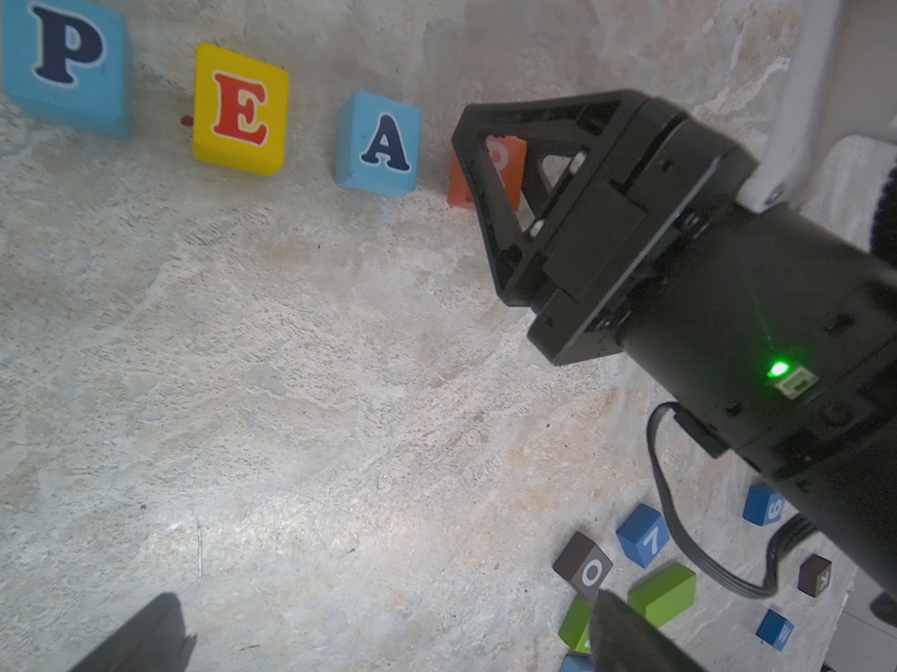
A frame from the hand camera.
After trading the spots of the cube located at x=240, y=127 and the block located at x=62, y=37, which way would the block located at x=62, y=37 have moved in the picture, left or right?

right

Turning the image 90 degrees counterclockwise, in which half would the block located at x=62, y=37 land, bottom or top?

bottom

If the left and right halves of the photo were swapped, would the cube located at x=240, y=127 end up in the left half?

no

